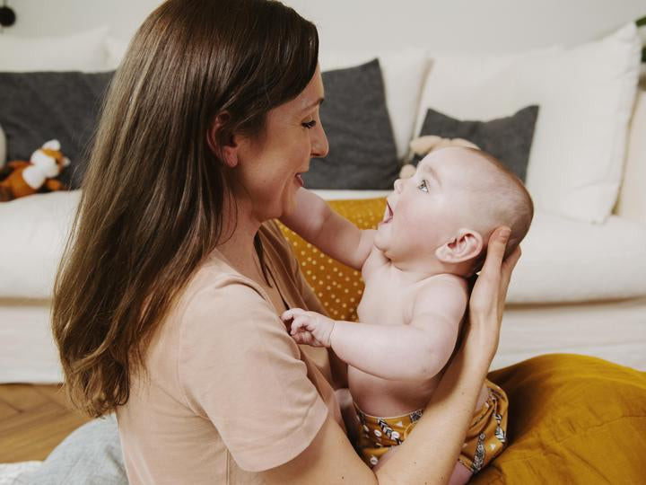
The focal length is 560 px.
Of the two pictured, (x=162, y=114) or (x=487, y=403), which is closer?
(x=162, y=114)

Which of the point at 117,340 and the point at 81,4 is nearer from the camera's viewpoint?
the point at 117,340

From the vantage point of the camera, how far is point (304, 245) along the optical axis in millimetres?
1646

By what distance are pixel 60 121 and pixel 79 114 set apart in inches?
3.3

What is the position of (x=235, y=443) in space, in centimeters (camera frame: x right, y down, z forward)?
(-9, 22, 61)

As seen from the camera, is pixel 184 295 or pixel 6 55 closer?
pixel 184 295

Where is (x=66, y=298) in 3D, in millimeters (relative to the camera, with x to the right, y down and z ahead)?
(-329, 72, 723)

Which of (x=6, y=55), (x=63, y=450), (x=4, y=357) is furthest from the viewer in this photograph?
(x=6, y=55)

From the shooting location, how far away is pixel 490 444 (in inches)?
34.0

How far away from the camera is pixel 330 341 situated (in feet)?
2.48

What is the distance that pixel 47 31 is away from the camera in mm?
3059

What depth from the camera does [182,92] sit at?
24.5 inches

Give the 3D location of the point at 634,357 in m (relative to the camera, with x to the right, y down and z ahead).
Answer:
(1.11, 0.41, 2.01)

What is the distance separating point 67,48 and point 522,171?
2103mm

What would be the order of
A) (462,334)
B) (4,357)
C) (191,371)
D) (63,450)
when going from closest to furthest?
1. (191,371)
2. (462,334)
3. (63,450)
4. (4,357)

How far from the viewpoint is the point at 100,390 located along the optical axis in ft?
2.36

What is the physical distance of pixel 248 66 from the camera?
0.63 meters

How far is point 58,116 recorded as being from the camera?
7.86 feet

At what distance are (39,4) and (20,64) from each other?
672 mm

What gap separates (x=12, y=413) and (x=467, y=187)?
1.69m

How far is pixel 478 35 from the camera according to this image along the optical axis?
114 inches

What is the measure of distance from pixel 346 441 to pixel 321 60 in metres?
2.20

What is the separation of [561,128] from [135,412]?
6.32 ft
